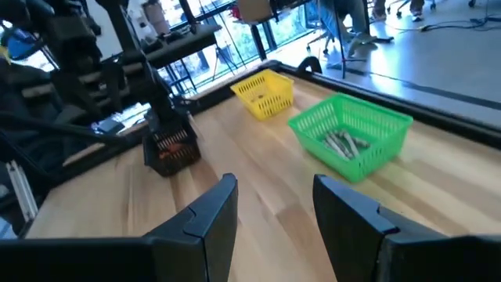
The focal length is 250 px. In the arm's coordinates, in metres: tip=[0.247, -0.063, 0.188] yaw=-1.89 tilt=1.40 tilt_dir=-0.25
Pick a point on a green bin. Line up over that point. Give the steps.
Green bin: at (373, 124)
Going straight down, the gripper lands: below the picture
Gap right in the picture: about 0.124 m
Gap up in the picture: about 0.266 m
Picture right, in the arm's axes = (cos(yaw), sin(yaw)) = (cos(-1.89), sin(-1.89)) = (-0.314, -0.949)
Picture up, in the arm's axes = (-sin(yaw), cos(yaw)) = (0.949, -0.314)
Move = gap right * picture right + gap up * picture up = 0.124 * (-0.314, -0.949) + 0.266 * (0.949, -0.314) = (0.213, -0.201) m
New position = tip + move = (0.247, -0.063) + (0.213, -0.201) = (0.460, -0.264) m
Distance to move = sqrt(0.213^2 + (-0.201)^2) = 0.293 m
Lined up before moving (within 0.02 m)? 0.293 >= 0.02, so no
